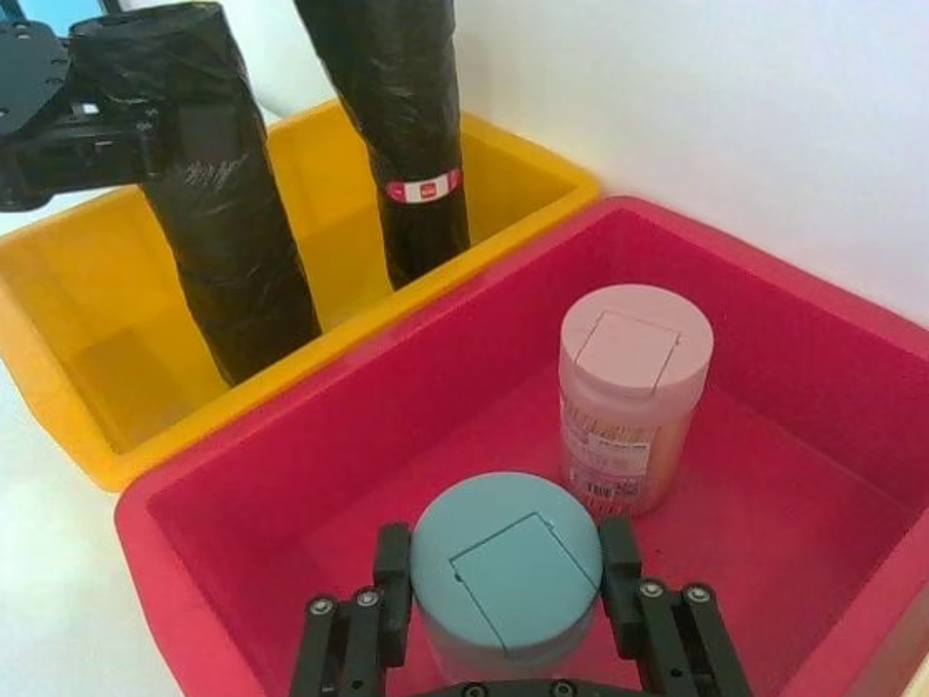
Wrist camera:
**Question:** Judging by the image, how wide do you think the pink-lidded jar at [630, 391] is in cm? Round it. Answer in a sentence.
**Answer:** The span of the pink-lidded jar at [630, 391] from edge to edge is 5 centimetres.

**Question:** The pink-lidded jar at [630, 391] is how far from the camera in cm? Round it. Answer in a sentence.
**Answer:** From where the picture was taken, the pink-lidded jar at [630, 391] is about 20 centimetres away.

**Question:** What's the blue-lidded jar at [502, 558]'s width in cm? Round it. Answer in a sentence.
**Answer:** The span of the blue-lidded jar at [502, 558] from edge to edge is 5 centimetres.

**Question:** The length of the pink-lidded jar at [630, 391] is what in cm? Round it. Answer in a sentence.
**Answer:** From one end to the other, the pink-lidded jar at [630, 391] is roughly 9 centimetres.

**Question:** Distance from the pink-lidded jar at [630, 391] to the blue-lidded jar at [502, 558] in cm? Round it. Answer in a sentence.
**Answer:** Measured point to point, the blue-lidded jar at [502, 558] and the pink-lidded jar at [630, 391] are 7 centimetres apart.

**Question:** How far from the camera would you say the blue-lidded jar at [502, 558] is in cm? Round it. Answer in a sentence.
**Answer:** From the viewpoint of this photo, the blue-lidded jar at [502, 558] is 16 centimetres away.

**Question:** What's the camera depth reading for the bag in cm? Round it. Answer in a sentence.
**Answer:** The bag sits 23 centimetres from the camera.

